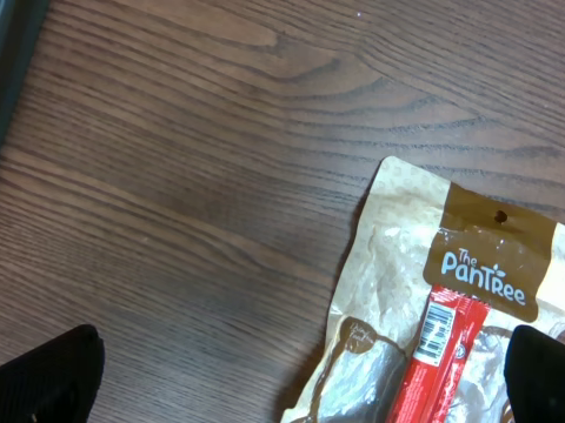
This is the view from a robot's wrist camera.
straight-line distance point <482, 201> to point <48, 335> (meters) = 0.284
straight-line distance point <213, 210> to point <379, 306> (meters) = 0.115
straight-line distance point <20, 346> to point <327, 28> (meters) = 0.277
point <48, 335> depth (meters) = 0.249
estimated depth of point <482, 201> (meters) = 0.226
